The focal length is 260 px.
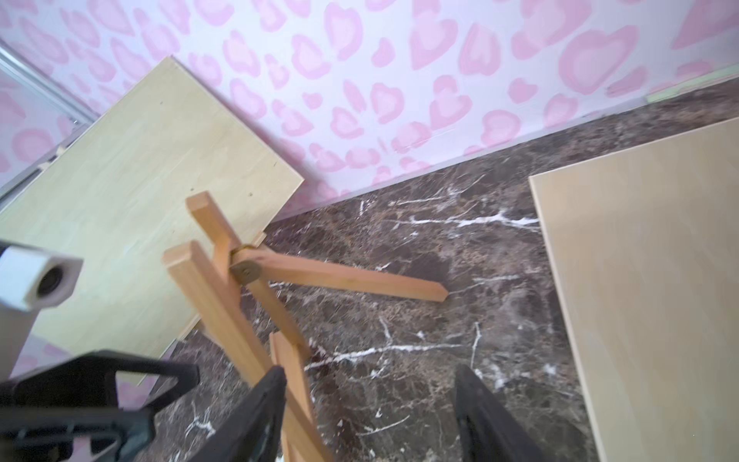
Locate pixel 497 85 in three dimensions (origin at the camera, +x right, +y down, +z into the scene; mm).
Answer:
(184, -193, 363)

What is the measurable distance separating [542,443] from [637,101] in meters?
0.39

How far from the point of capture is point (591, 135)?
0.33 m

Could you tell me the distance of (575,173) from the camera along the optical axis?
298 millimetres

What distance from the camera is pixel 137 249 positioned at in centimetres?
43.5

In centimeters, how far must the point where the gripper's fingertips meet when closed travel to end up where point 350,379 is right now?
25.7

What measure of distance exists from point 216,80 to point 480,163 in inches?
18.99

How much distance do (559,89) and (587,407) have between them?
35.2cm

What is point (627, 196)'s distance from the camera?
25.1cm

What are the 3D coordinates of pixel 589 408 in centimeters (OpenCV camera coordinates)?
(16.7, 12.3, 19.3)

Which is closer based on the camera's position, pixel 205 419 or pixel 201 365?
pixel 205 419

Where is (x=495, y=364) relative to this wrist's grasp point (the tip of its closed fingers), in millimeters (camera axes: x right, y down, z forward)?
(123, 67, 152)

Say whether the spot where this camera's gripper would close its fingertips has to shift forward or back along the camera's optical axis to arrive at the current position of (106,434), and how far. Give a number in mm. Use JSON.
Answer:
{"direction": "forward", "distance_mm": 34}

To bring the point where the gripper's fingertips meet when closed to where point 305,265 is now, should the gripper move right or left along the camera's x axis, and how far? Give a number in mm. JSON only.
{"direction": "left", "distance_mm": 52}

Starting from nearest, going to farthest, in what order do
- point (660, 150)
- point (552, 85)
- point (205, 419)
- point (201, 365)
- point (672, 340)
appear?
point (672, 340) → point (660, 150) → point (552, 85) → point (205, 419) → point (201, 365)

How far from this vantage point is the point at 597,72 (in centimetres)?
32.3

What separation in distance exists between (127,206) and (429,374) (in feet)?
1.71

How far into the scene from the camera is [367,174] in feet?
1.80

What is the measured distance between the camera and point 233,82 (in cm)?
46.6

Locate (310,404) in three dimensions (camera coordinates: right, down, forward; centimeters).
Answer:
(-6.5, 18.5, 29.6)

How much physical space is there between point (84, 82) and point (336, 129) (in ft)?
1.81

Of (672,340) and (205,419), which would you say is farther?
(205,419)

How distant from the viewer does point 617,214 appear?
248mm

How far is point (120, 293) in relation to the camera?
42.8 cm

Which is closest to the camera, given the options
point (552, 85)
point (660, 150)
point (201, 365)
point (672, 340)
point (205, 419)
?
point (672, 340)

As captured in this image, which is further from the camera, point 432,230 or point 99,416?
point 432,230

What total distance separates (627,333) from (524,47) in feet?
1.03
